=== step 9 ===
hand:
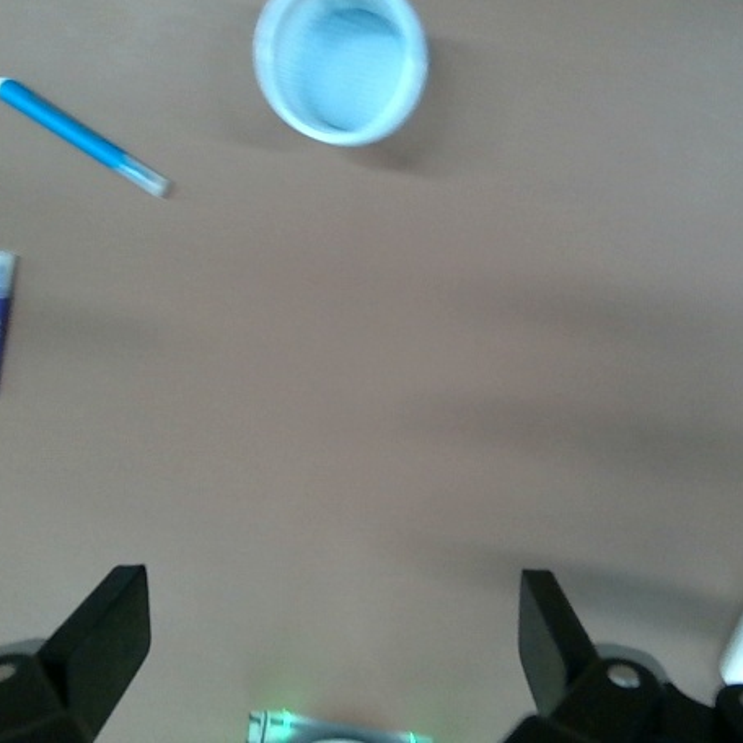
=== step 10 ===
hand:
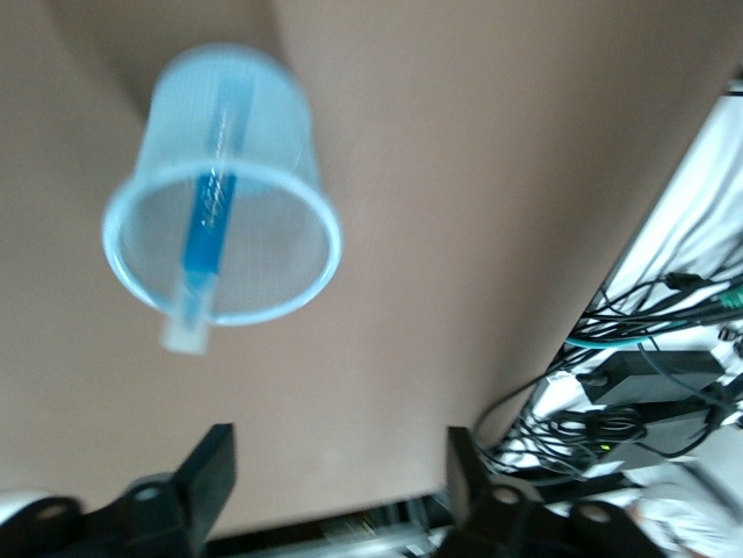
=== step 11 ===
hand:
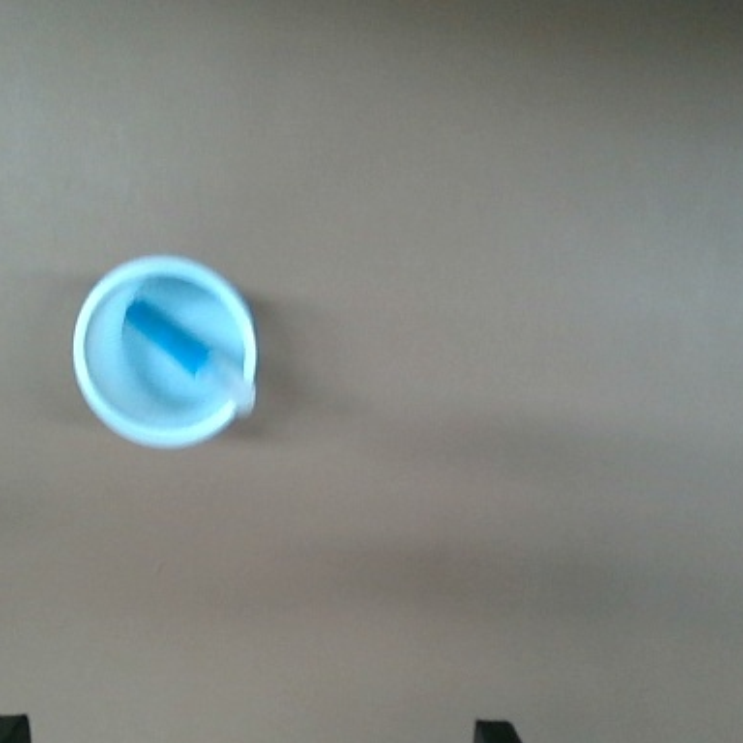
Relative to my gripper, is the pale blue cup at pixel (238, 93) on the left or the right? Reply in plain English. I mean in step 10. My answer: left.
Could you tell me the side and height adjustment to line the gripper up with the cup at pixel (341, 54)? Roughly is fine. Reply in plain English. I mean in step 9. 15 mm left and 228 mm up should do it.
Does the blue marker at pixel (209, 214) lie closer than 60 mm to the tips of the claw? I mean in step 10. no
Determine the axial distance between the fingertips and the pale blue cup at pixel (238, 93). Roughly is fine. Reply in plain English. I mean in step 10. About 33 mm along the axis.
